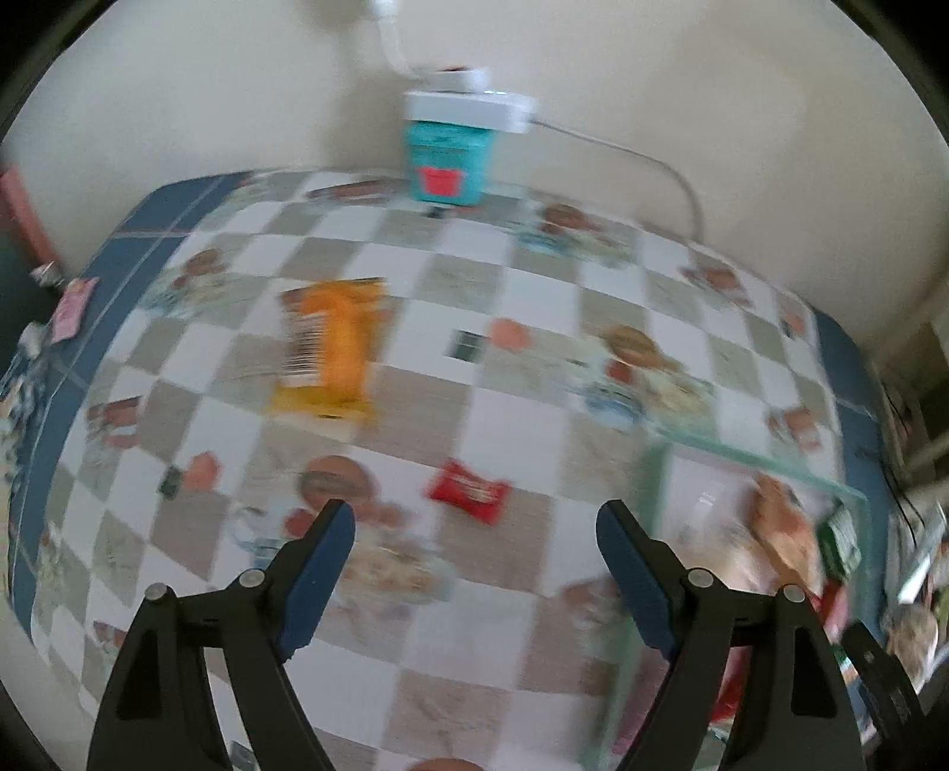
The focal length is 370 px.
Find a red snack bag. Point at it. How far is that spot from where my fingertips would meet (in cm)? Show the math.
Where the fingertips would meet: pixel (472, 502), depth ≈ 13.1 cm
Red snack bag: pixel (479, 496), depth ≈ 19.7 cm
Ahead = object depth - fingertip depth = 19.7 - 13.1 = 6.6 cm
Right of the fingertips ≈ 0.4 cm
Down from the fingertips ≈ 1.4 cm
Total distance = sqrt(ahead^2 + right^2 + down^2) = sqrt(6.6^2 + 0.4^2 + 1.4^2) = 6.8 cm
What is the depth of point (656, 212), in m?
0.347
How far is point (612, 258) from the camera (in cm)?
32.0
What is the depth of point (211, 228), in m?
0.312
